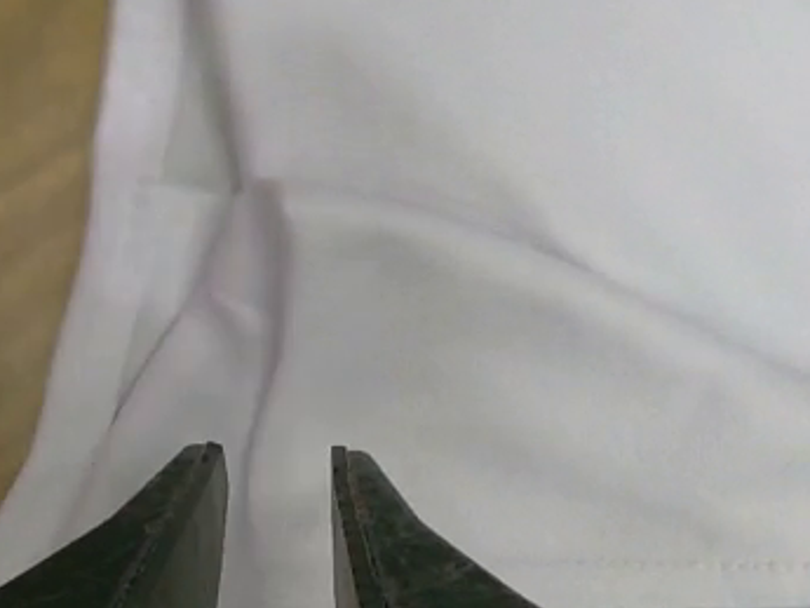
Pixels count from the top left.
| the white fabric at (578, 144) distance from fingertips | 9.1 centimeters. |
